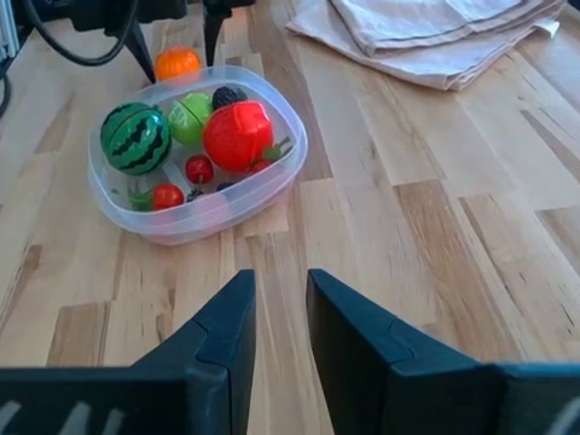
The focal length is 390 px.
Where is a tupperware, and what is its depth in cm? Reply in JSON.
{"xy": [186, 222], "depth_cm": 26.5}
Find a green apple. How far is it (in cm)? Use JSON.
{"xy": [191, 108], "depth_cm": 32.9}
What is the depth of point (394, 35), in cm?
44.1
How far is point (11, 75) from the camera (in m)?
0.53
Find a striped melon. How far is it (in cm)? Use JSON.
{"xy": [135, 137], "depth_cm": 30.1}
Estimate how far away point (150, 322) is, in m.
0.26
